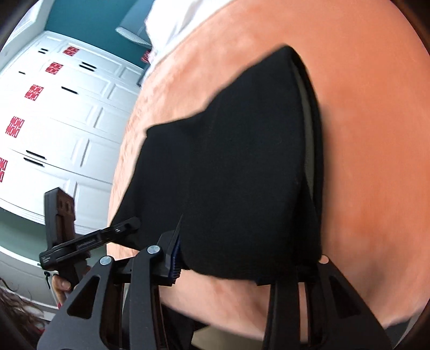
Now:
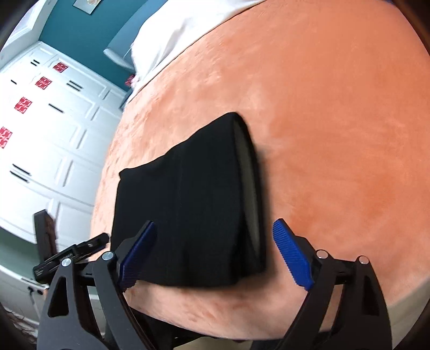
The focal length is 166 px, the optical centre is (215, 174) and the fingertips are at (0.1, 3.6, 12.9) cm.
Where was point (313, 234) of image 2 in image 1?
[383, 228]
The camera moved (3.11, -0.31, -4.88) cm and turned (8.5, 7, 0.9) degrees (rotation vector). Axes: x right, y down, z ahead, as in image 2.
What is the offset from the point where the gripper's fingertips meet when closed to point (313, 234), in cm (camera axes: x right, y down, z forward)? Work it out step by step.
In image 1: (383, 228)
Lens distortion: too large to triangulate
Estimated depth ≈ 13.3 cm
Right of the camera ≈ 9.5 cm
Down from the camera ≈ 5.7 cm
From the fingertips = (right, down, depth) − fingertips = (9.5, 5.7, 13.3) − (0.1, 3.6, 12.9) = (9.4, 2.1, 0.4) cm
Between the fingers? no
